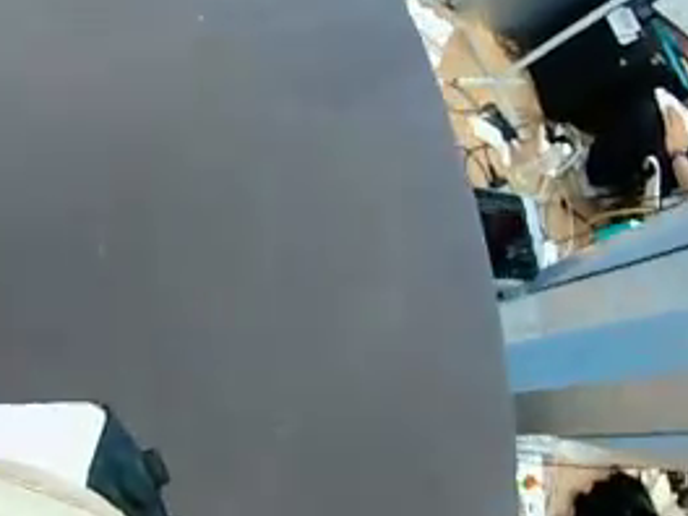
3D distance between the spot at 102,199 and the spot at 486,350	34 centimetres
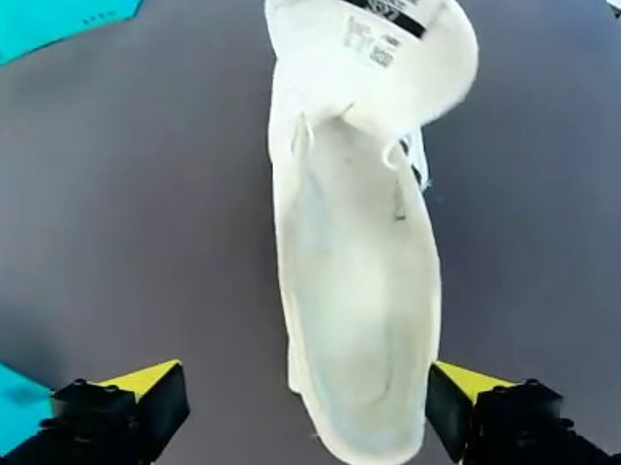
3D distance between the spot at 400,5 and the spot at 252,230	19 centimetres
